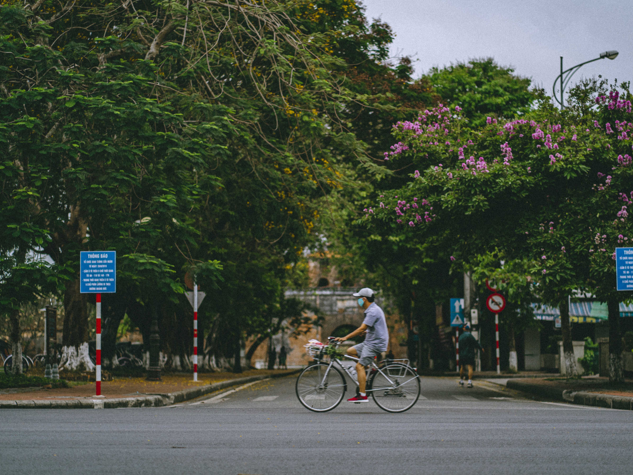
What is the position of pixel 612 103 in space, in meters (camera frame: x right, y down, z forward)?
(6.18, -2.80, 15.93)

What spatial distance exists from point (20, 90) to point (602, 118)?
11.7m

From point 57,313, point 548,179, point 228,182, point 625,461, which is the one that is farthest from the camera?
point 57,313

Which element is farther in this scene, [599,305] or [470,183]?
[599,305]

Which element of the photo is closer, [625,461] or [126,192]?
[625,461]

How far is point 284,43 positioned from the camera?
18.1 metres

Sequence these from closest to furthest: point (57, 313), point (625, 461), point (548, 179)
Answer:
point (625, 461) → point (548, 179) → point (57, 313)

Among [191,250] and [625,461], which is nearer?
[625,461]

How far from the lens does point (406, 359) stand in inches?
466

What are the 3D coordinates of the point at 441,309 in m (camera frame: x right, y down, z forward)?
(7.34, 4.25, 44.93)

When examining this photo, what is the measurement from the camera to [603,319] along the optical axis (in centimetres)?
3221

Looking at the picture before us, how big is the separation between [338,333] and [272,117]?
47.3 meters

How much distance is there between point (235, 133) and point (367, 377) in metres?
6.73

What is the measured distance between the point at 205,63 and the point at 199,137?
2.12 meters

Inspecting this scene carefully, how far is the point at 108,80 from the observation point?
49.3 ft

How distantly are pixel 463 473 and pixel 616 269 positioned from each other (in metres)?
9.77

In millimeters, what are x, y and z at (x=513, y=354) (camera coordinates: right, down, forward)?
(7888, 4698, 30611)

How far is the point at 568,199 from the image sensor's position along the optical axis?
15.8 meters

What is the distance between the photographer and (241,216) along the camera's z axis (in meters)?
21.2

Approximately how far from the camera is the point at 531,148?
51.9 feet

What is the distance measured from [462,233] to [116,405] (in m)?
8.35

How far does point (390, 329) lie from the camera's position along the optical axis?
50467 millimetres

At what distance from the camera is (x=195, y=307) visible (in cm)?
2001
